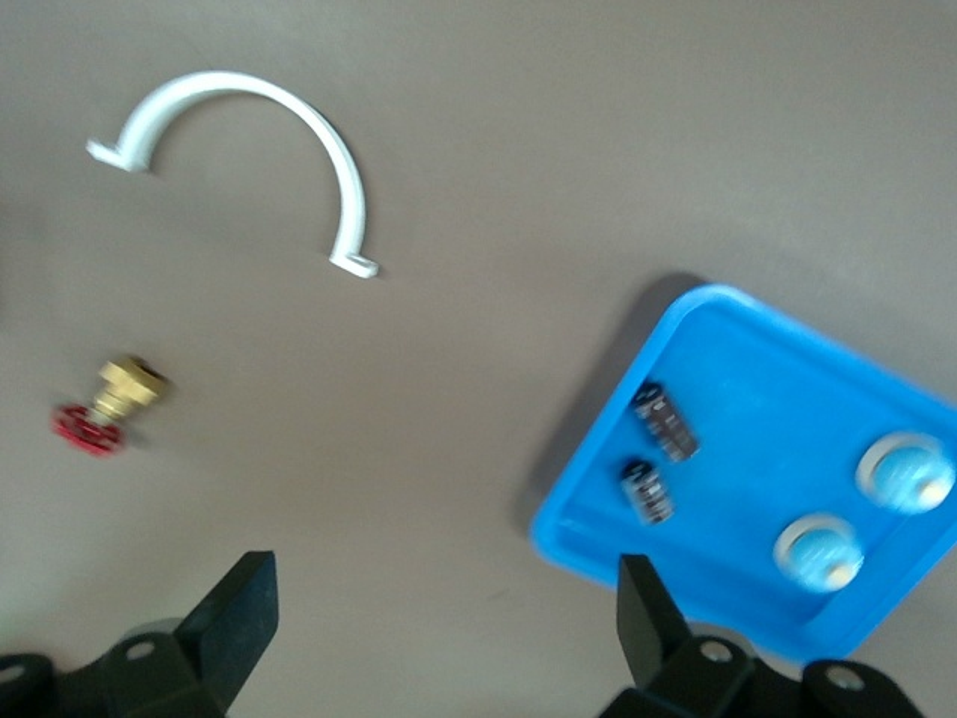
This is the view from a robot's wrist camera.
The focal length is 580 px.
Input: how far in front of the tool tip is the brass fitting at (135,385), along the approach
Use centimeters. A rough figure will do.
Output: Still 28 centimeters.
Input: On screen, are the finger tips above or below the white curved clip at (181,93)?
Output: In the image, the finger tips are below the white curved clip at (181,93).
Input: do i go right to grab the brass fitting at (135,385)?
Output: no
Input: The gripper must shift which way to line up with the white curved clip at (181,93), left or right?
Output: That's left.
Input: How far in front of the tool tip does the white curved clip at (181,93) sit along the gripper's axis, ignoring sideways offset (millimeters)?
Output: Around 226 millimeters forward.
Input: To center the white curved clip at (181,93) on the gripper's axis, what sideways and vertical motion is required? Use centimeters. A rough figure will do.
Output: Move the gripper 18 centimeters left and 22 centimeters up.
